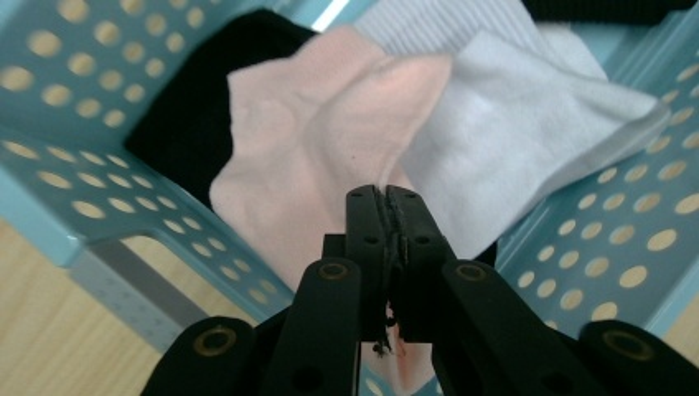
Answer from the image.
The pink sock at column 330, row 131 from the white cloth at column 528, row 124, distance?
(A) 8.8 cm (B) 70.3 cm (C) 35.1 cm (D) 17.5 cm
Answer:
A
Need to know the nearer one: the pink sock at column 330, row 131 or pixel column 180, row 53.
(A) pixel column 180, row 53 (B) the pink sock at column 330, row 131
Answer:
B
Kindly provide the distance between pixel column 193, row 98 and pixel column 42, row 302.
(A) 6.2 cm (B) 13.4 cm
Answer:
B
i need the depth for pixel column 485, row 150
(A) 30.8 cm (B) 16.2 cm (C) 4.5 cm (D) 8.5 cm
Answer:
B
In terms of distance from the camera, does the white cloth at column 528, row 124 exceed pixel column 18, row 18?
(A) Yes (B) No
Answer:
A
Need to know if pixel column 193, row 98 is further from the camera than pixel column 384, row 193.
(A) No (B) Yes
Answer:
B
